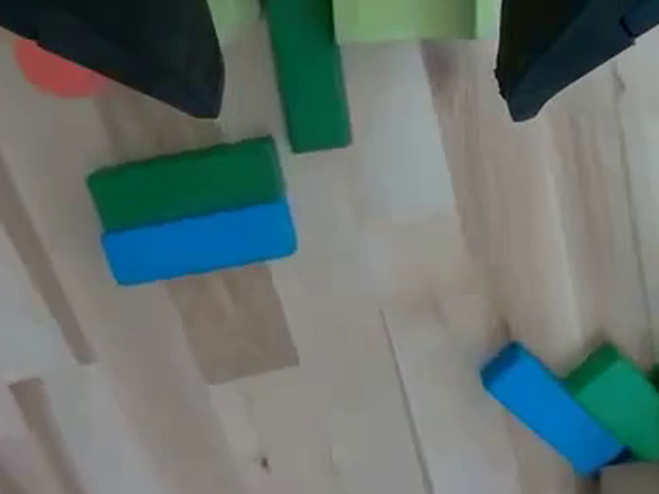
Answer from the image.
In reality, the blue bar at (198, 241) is 0.9 inches wide.
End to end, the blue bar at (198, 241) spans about 3.1 inches.
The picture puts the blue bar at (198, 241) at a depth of 9.9 inches.
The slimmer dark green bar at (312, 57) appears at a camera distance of 9.2 inches.
